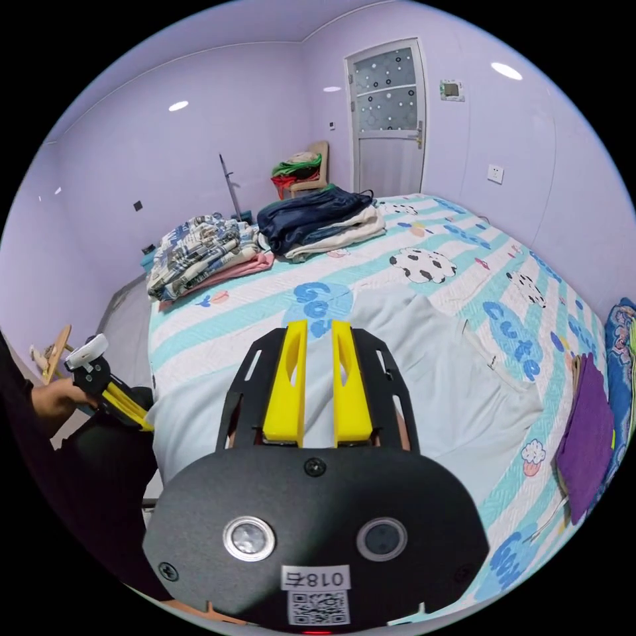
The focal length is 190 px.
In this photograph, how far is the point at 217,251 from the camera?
16.82 inches

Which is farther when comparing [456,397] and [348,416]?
[456,397]

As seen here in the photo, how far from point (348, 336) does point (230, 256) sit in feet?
1.501

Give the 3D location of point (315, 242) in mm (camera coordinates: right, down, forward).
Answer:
(-16, -245, 522)

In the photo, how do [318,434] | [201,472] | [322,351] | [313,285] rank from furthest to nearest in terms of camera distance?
[313,285]
[322,351]
[318,434]
[201,472]

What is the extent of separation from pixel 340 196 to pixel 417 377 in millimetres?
614

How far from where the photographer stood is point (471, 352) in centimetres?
29.3

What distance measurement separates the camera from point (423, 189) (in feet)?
3.529

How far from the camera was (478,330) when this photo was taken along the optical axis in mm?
322

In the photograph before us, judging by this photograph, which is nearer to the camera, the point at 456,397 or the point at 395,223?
the point at 456,397

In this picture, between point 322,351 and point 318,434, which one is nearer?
point 318,434

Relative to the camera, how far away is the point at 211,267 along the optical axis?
0.425 m

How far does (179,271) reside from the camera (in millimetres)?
387

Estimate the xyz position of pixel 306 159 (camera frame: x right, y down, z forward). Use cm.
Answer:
(-16.9, -198.6, 173.2)

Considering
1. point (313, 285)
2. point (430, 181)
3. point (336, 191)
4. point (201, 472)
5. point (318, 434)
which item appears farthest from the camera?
point (430, 181)

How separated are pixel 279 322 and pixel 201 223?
1.623 ft

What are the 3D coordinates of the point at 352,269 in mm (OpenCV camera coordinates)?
(85, -149, 482)

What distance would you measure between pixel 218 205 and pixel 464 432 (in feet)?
9.252

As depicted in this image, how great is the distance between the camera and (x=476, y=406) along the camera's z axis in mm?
229

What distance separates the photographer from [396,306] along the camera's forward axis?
0.379 metres

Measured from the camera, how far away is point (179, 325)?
0.378m

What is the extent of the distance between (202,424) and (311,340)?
24.0 centimetres

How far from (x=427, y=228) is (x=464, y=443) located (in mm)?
768
